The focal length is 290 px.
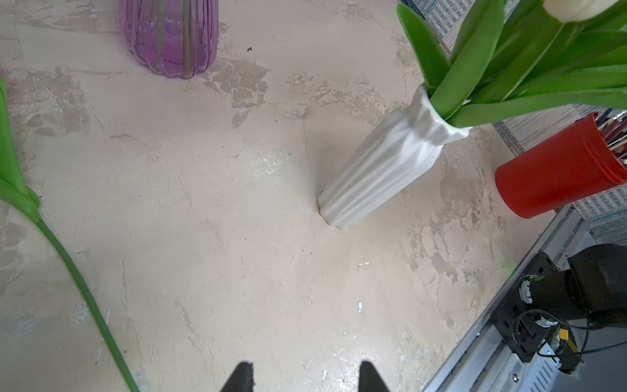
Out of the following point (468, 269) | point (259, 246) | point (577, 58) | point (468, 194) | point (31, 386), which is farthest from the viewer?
point (468, 194)

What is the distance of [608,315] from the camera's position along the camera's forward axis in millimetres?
348

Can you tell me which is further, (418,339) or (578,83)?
(418,339)

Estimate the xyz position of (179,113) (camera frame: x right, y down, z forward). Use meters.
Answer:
(-0.158, -0.089, 0.345)

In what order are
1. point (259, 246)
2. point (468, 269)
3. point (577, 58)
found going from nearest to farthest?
point (577, 58)
point (259, 246)
point (468, 269)

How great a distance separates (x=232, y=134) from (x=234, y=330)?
0.701 ft

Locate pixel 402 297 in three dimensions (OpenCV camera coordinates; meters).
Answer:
(0.112, 0.121, 0.361)

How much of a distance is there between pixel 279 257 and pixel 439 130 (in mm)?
197

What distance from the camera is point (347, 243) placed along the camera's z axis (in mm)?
362

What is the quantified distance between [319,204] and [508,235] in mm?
361

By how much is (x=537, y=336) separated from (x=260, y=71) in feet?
1.764

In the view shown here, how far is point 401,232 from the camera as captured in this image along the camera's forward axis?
407 mm

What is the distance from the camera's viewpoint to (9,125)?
0.800 ft

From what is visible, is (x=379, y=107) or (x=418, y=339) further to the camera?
(x=379, y=107)

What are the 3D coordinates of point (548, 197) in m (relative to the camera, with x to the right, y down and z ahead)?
(0.394, 0.004, 0.493)

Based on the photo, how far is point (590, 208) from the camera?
62.2cm

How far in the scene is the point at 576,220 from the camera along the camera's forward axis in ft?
2.033

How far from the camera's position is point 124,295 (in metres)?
0.245

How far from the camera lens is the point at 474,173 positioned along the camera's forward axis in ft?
1.768

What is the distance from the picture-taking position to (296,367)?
0.904 ft

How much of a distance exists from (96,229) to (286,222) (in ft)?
0.605

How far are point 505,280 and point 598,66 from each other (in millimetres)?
379

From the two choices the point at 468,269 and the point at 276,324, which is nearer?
the point at 276,324
